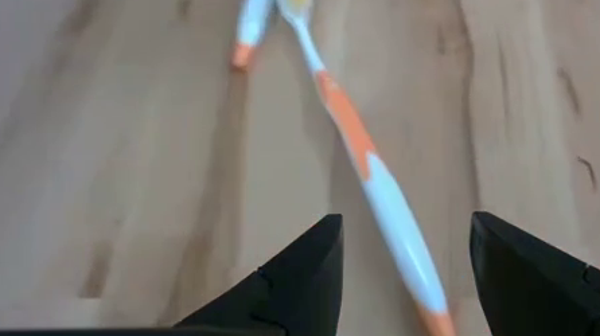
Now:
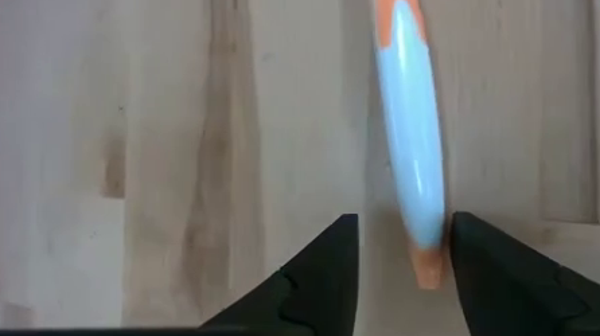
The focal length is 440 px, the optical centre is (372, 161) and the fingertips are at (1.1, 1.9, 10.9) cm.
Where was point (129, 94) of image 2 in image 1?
[127, 211]
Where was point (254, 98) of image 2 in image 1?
[239, 213]
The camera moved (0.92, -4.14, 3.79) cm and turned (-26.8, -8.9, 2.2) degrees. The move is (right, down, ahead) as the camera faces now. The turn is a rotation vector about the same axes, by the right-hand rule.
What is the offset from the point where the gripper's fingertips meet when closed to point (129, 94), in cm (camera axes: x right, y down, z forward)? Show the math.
Same point in image 1: (127, 211)
Lens distortion: small
Corrected for the turn = (127, 211) rotated by (26.8, 8.9, -2.2) degrees = (199, 10)
Shift in y = 10 − 94 = -84 px
Pixels from centre = 10 − 161 = -151 px
Depth = (focal length × move down − pixels from centre × move ahead) ÷ shift = (440 × (-4.14) − (-151) × 3.79) ÷ (-84) = (-1821.6 − (-572.29)) ÷ (-84) = -1249.31 ÷ (-84) = 14.9 cm
Right of the camera = (x − centre x) × depth ÷ focal length = (129 − 372) × 14.9 ÷ 440 = -8.2 cm
Down from the camera = (y − centre y) × depth ÷ focal length = (94 − 161) × 14.9 ÷ 440 = -2.3 cm
From the fingertips = (right, down, depth) − fingertips = (-8.2, -2.3, 14.9) − (1.1, 1.9, 10.9) = (-9.3, -4.2, 4.0) cm
Is that point where the fingertips would close? no
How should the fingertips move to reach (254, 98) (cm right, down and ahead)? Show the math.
Same point in image 1: (239, 213)
Lens distortion: small
Corrected for the turn = (239, 213) rotated by (26.8, 8.9, -2.2) degrees = (305, 6)
Shift in y = 6 − 98 = -92 px
Pixels from centre = 6 − 161 = -155 px
Depth = (focal length × move down − pixels from centre × move ahead) ÷ shift = (440 × (-4.14) − (-155) × 3.79) ÷ (-92) = (-1821.6 − (-587.45)) ÷ (-92) = -1234.15 ÷ (-92) = 13.4 cm
Right of the camera = (x − centre x) × depth ÷ focal length = (254 − 372) × 13.4 ÷ 440 = -3.6 cm
Down from the camera = (y − centre y) × depth ÷ focal length = (98 − 161) × 13.4 ÷ 440 = -1.9 cm
From the fingertips = (right, down, depth) − fingertips = (-3.6, -1.9, 13.4) − (1.1, 1.9, 10.9) = (-4.7, -3.8, 2.5) cm
Is that point where the fingertips would close? no
